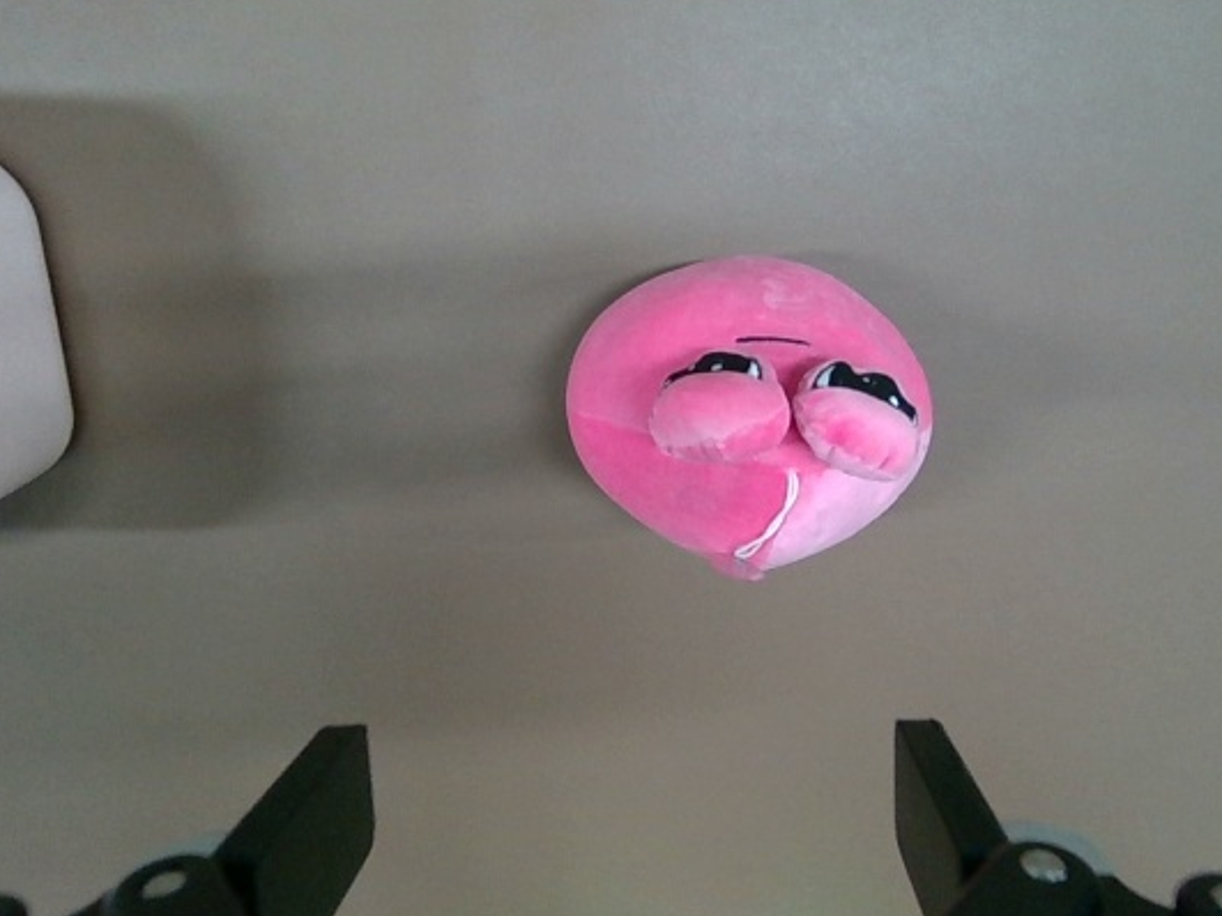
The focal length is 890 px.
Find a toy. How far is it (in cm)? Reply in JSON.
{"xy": [749, 408], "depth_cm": 33.8}
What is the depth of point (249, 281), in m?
0.510
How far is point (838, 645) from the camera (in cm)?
57.6
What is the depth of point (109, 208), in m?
0.498
